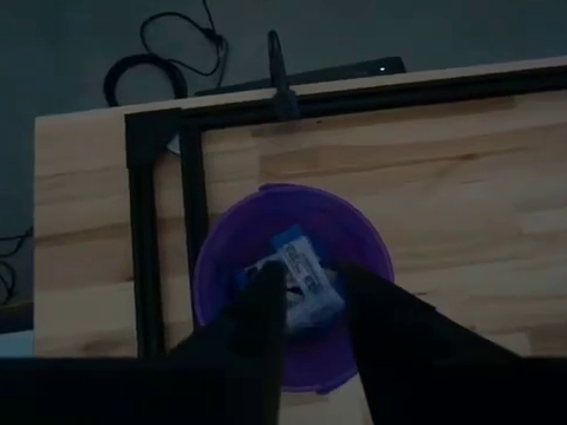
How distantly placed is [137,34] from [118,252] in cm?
130.2

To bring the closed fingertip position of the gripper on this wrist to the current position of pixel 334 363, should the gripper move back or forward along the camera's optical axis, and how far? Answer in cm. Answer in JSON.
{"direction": "forward", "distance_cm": 16.9}

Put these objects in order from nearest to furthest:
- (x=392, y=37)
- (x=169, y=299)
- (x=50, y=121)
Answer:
(x=169, y=299) < (x=50, y=121) < (x=392, y=37)

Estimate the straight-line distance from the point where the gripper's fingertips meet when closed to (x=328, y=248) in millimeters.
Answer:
255

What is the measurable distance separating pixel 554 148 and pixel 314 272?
0.988 ft

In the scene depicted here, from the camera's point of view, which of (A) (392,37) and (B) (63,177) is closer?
(B) (63,177)

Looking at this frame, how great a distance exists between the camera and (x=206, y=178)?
1.356ft

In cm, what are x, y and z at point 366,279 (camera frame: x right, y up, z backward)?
(2.0, -1.6, -9.2)

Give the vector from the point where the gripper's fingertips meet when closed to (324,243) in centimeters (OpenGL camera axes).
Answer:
(2.8, -1.0, -25.2)

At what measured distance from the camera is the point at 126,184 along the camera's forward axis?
1.344ft

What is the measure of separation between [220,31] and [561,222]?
1338mm

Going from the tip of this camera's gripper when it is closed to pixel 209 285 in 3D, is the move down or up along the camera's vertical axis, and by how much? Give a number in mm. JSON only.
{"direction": "down", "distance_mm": 37}

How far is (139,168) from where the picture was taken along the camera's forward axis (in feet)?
1.30

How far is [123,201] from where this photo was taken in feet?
1.34

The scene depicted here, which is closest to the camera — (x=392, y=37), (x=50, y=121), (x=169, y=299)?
(x=169, y=299)

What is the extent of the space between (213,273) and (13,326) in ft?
3.44

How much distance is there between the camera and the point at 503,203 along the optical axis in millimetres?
403

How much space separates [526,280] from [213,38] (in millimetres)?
1350

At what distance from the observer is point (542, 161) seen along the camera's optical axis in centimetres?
41.1

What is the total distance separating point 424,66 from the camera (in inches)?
54.07

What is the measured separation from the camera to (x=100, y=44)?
1.42 meters

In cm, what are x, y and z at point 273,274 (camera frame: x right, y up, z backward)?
(-0.3, -1.6, -9.6)

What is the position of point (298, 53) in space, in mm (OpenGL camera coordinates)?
(53, 578, -1394)

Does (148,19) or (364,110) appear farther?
(148,19)

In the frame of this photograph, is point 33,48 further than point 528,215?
Yes

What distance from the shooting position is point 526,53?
54.11 inches

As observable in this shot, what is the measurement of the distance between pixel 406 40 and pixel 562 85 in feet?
3.61
